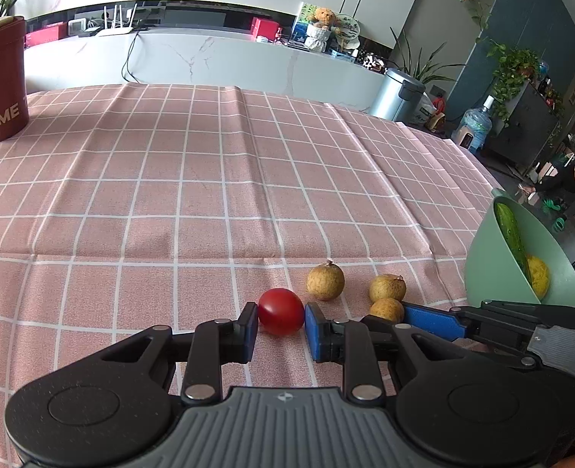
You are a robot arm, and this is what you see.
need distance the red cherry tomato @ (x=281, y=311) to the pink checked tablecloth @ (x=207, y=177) 6.2 in.
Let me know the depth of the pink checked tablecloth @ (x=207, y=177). 9.9 in.
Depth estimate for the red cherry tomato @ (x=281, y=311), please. 5.7 in.
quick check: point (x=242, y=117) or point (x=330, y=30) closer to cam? Point (x=242, y=117).
